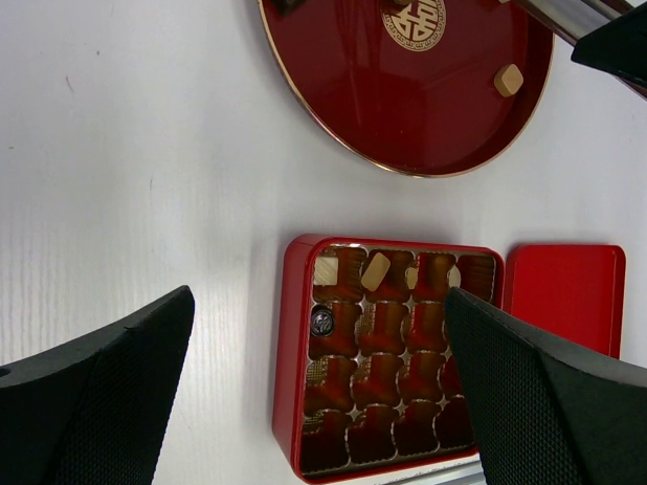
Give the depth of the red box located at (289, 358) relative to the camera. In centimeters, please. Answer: 31 cm
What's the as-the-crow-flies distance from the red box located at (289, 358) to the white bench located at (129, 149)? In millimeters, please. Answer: 190 mm
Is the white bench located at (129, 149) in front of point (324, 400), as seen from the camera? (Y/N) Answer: Y
